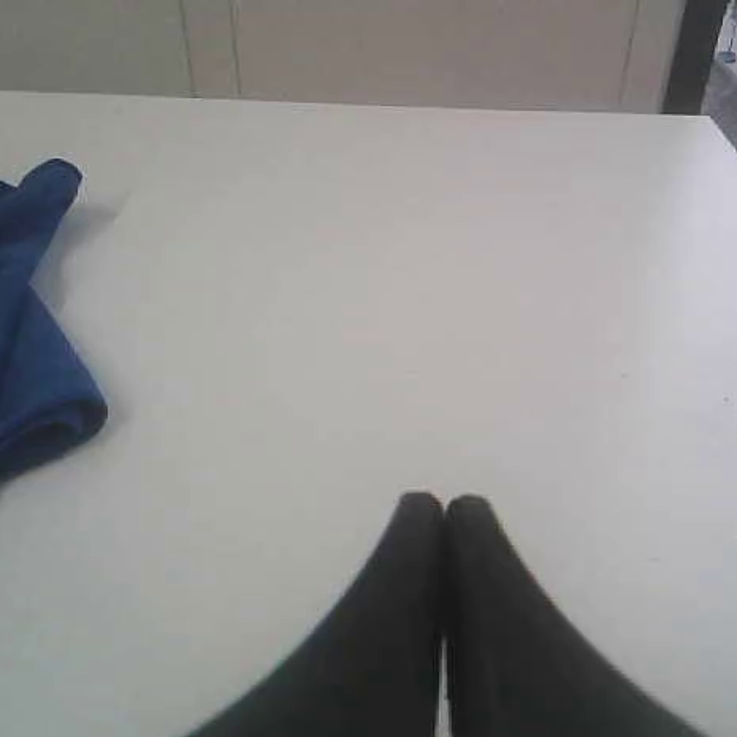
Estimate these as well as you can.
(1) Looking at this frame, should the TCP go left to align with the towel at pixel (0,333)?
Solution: yes
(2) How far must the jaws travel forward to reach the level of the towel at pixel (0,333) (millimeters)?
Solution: roughly 261mm
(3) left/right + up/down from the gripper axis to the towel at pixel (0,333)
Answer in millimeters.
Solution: left by 210mm; down by 55mm
